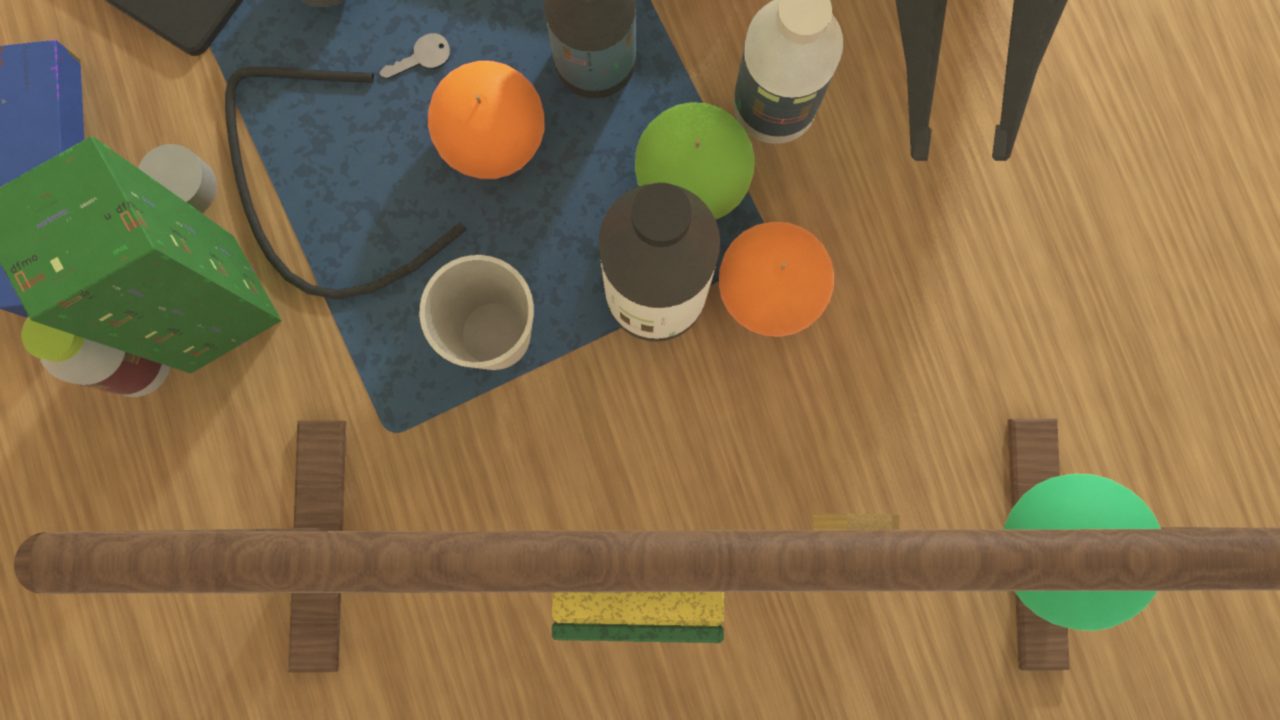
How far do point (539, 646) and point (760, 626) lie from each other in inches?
5.63

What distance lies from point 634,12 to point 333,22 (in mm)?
229

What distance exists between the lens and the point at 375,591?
0.412 meters

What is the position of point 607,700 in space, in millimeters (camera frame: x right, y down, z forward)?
(-21, 218, 762)

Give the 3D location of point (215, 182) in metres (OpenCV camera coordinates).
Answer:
(-0.287, -0.120, 0.805)

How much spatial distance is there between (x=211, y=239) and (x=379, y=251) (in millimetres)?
114

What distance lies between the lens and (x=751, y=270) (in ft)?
2.409

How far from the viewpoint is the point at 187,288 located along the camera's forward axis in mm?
654

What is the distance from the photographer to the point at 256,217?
79.9 cm

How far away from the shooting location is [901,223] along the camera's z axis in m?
0.804

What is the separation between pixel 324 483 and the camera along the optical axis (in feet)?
2.522

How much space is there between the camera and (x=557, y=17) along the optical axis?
71.6 cm

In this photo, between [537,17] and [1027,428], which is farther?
[537,17]

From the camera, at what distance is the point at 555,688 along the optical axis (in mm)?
763

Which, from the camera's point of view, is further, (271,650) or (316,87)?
(316,87)

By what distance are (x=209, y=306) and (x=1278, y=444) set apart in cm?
68.4

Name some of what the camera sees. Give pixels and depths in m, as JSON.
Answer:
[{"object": "cup", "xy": [478, 313], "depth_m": 0.791}, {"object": "bottle", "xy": [658, 260], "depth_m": 0.619}]
